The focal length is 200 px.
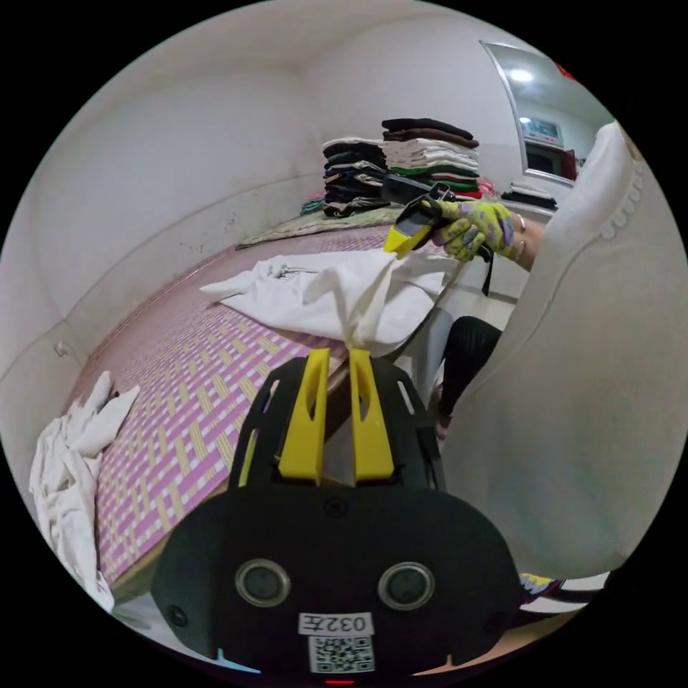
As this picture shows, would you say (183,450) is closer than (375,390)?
No

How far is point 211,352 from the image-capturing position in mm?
303

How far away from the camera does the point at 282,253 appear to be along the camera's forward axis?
794mm

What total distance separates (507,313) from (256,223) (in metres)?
2.61

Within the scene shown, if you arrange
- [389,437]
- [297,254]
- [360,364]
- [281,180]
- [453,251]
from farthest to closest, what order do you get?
[281,180] > [297,254] > [453,251] > [360,364] > [389,437]

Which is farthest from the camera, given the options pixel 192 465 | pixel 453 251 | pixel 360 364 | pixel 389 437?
pixel 453 251

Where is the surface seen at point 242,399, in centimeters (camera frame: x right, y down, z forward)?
(-12.1, 5.5, 20.9)

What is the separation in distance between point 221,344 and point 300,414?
31.1 centimetres

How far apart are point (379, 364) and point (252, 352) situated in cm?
22.3

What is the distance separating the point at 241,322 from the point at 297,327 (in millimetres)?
165

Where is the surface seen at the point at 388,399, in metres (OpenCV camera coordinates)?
(0.018, 0.022, 0.088)

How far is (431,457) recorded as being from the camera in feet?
0.21

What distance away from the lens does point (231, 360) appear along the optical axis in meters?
0.27

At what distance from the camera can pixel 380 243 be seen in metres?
0.54

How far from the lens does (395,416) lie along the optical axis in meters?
0.08

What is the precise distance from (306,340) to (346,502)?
22.7 centimetres

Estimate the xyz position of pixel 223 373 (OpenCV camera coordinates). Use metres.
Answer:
(-0.175, 0.030, 0.252)

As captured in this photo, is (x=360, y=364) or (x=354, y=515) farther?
(x=360, y=364)

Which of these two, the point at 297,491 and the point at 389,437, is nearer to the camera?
the point at 297,491

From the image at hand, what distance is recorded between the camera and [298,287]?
391mm

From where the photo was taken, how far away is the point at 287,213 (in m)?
1.95

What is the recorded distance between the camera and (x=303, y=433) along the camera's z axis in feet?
0.24

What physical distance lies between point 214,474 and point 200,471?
2.2 centimetres
